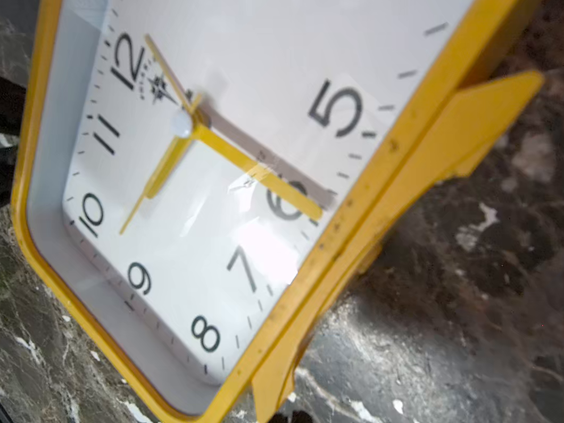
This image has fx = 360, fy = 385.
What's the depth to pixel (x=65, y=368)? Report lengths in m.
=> About 0.211 m
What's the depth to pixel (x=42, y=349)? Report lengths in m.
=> About 0.218 m
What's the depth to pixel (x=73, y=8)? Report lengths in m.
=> About 0.092 m
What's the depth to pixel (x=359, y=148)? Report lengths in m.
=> About 0.073 m
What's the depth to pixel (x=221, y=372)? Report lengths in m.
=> About 0.102 m
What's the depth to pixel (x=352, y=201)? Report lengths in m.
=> About 0.068 m
